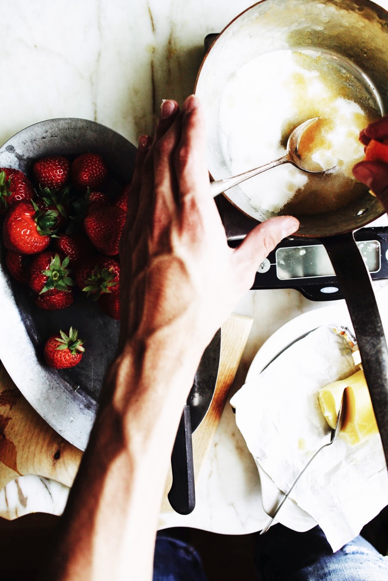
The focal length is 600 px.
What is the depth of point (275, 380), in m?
0.552
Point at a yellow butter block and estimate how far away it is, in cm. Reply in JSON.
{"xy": [354, 405], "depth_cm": 53.1}
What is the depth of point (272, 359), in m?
0.555
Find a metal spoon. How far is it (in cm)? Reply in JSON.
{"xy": [325, 445], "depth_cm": 54.5}
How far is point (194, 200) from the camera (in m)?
0.388
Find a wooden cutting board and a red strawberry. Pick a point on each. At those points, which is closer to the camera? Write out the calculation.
Wooden cutting board: at (222, 387), depth ≈ 55.5 cm
Red strawberry: at (105, 227), depth ≈ 49.7 cm
Depths: 49.7 < 55.5
Closer: red strawberry
